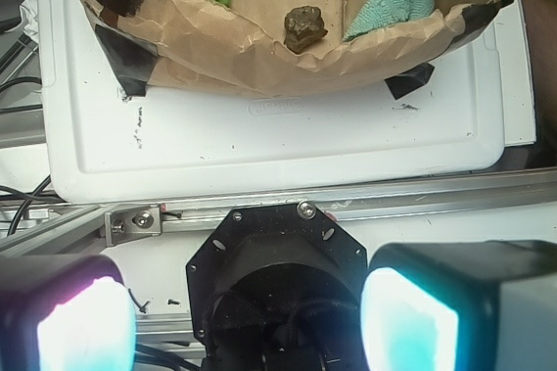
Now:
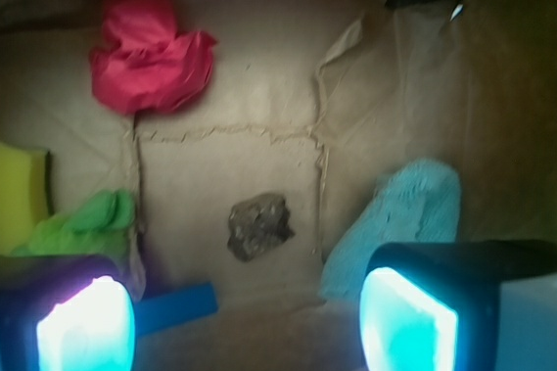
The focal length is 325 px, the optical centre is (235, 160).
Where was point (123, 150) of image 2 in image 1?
out of view
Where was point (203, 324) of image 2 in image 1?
hidden
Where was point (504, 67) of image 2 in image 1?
out of view
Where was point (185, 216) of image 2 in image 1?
[255, 23]
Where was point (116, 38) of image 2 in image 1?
out of view
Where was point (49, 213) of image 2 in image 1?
hidden
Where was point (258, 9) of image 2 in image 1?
out of view
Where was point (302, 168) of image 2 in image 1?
out of view
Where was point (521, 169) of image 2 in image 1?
out of view
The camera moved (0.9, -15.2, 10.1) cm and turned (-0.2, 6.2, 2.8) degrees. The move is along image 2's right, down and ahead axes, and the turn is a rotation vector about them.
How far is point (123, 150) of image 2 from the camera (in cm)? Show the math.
Match in image 1: out of view, so can't triangulate
Depth ≈ 17.6 cm
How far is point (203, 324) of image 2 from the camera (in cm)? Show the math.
Match in image 1: hidden, so can't triangulate
Depth ≈ 17.5 cm
